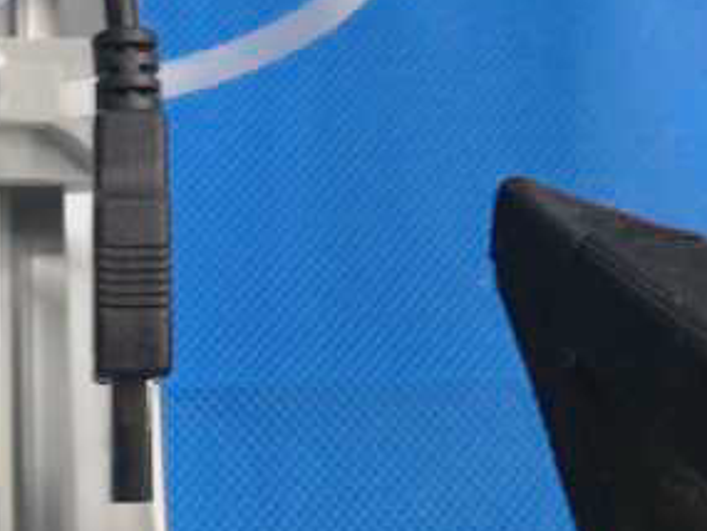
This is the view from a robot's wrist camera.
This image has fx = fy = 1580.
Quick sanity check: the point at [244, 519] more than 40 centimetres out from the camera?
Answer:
no
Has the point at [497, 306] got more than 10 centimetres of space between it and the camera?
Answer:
yes
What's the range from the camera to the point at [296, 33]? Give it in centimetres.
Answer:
Approximately 18.8 centimetres.
